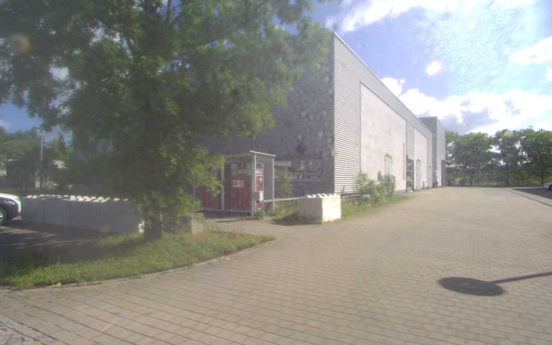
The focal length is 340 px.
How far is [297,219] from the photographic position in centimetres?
1056

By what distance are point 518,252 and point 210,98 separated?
6.66m

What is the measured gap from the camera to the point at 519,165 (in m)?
75.9

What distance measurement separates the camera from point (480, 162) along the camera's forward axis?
75.6m

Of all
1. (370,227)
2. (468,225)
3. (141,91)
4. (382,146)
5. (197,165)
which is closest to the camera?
(141,91)

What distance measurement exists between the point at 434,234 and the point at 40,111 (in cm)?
975

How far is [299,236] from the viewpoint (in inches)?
328

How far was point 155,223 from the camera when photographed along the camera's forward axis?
22.7 ft

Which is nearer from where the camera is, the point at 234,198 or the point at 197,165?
the point at 197,165

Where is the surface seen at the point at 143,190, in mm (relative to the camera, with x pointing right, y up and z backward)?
(-2546, -329, -6442)

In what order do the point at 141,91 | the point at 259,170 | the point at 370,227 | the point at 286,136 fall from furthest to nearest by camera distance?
the point at 286,136 > the point at 259,170 > the point at 370,227 > the point at 141,91

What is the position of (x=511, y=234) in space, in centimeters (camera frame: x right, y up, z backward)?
(617, -157, -885)

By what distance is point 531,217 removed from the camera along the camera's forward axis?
1272cm

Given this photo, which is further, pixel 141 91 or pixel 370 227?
pixel 370 227

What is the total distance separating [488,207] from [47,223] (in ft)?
63.3

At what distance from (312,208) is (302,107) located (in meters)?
9.30

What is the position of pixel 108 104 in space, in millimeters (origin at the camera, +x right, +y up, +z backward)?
(-2618, 1022, -5266)

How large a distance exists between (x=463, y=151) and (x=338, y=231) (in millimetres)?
81979

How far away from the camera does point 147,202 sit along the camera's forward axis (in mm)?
6441

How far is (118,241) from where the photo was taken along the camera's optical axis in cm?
725

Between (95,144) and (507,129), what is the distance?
93.0 meters

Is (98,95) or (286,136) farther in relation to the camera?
(286,136)

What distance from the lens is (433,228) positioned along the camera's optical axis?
32.3ft
